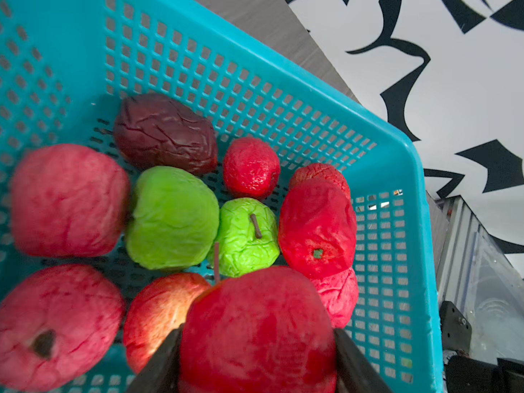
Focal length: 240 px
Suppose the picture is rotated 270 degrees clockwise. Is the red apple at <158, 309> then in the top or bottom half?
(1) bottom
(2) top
1
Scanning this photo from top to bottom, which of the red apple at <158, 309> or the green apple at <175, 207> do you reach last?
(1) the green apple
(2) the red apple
2
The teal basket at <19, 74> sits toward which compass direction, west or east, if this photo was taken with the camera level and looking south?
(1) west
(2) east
2
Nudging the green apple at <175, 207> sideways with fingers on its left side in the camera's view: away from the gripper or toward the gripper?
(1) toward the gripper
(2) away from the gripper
1
